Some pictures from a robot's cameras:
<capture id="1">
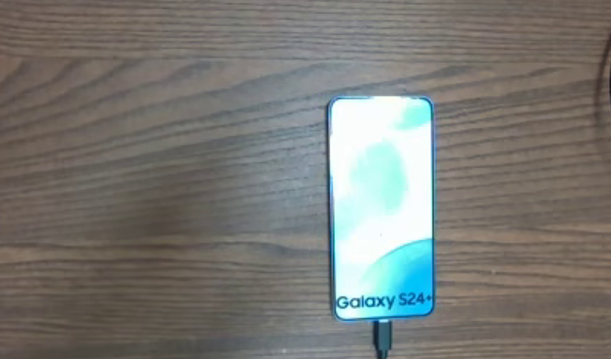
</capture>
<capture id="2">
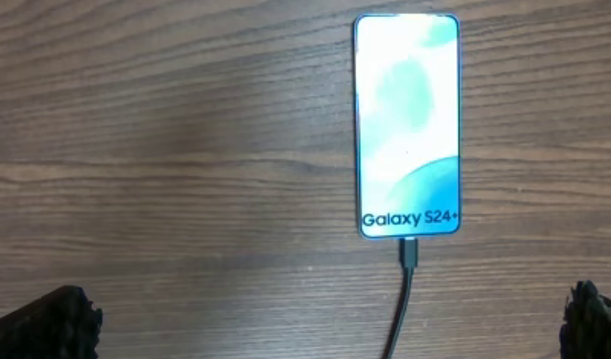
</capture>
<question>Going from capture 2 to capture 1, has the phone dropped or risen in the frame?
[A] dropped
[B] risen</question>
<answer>A</answer>
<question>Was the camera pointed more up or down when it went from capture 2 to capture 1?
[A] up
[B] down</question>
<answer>A</answer>
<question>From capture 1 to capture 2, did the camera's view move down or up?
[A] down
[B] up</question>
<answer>A</answer>
